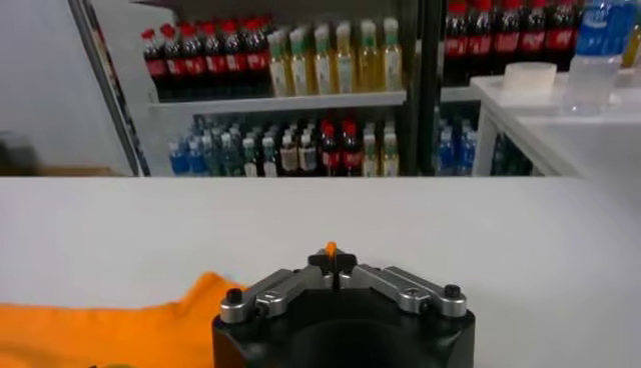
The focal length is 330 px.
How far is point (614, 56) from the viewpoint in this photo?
0.49m

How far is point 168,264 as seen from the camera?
28.3 cm

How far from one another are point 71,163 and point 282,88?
174.5 cm

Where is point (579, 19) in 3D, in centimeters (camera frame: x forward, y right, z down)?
(90.0, 69.8, -46.0)

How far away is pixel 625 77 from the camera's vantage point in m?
0.72

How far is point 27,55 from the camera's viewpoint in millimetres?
1752

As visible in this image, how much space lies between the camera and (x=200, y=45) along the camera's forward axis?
105.8cm

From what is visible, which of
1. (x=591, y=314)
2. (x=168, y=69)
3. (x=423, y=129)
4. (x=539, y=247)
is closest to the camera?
(x=591, y=314)

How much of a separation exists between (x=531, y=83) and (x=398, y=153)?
19.29 inches

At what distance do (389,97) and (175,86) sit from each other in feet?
2.36

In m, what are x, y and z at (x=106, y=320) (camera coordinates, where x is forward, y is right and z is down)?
(0.233, -0.154, 0.094)

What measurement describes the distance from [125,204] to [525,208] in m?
0.43

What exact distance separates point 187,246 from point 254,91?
888mm

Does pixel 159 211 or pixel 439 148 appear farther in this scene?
pixel 439 148

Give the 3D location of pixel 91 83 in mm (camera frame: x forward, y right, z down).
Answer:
(1772, -1253, -561)

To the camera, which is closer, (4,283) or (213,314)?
(213,314)

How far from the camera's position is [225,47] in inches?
41.01

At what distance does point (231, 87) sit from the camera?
1109 mm

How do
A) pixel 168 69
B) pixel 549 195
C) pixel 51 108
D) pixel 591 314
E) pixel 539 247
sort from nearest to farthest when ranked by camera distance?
pixel 591 314 → pixel 539 247 → pixel 549 195 → pixel 168 69 → pixel 51 108

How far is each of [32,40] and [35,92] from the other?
28.9 cm

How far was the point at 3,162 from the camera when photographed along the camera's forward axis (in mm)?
2112

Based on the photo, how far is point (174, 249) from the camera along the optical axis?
30.1 cm

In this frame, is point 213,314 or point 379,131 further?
point 379,131
